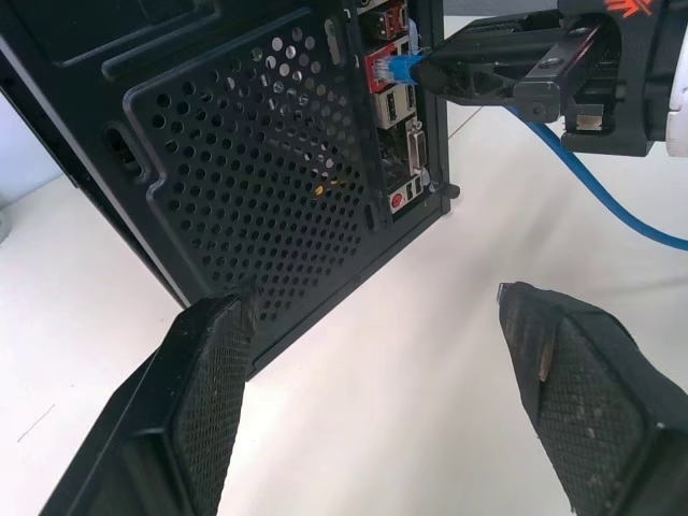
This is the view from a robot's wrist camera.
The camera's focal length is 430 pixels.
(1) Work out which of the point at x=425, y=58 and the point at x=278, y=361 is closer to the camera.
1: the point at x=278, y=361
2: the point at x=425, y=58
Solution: 2
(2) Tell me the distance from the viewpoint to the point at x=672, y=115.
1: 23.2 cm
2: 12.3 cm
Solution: 2
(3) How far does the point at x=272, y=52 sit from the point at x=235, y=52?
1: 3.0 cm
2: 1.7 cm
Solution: 2
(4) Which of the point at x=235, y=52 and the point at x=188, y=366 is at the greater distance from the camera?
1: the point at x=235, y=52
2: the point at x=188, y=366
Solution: 1
